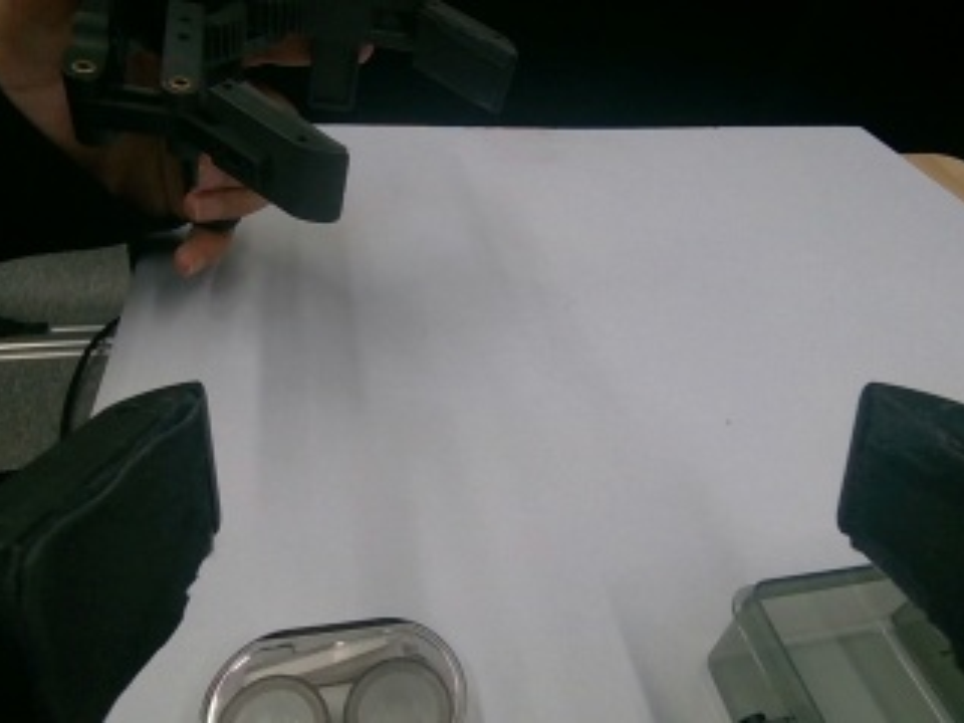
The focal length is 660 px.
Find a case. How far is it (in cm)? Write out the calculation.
Position in the image: (335, 679)
Edges: (221, 670), (462, 670)
Apparent span = 462 − 221 = 241 px
Real span ≈ 6.1 cm
Depth = focal length × real span ÷ apparent span = 660 × 6.1 ÷ 241 = 16.7 cm
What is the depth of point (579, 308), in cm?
30.8
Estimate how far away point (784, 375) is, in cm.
28.6
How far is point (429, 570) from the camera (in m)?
0.204
